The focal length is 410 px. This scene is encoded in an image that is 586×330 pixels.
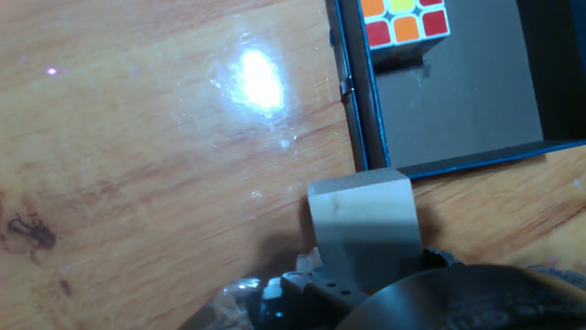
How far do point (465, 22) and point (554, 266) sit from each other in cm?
20.8

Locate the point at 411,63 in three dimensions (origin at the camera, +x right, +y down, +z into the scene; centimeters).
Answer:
(8.6, -8.0, 31.9)

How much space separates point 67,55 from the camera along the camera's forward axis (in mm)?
299

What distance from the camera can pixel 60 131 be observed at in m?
0.300

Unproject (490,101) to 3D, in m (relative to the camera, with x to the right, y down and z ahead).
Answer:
(0.149, -0.052, 0.325)

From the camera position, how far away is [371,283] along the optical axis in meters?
0.184

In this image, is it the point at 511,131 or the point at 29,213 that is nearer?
the point at 29,213

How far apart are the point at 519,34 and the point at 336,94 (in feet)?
0.501

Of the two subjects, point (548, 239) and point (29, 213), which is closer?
point (29, 213)

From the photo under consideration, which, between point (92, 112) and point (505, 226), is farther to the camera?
point (505, 226)

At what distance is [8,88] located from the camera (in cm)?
29.6

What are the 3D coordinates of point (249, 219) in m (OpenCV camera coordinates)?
(-0.038, 0.039, 0.314)

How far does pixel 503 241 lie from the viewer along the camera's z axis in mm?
332

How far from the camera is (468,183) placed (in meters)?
0.329

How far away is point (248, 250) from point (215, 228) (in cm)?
3.0

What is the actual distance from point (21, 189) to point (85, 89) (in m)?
0.085

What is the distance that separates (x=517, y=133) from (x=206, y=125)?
9.49 inches

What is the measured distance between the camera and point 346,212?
185 millimetres

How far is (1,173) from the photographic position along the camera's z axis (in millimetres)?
297

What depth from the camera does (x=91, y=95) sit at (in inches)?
11.87

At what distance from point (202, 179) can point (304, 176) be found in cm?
7.6
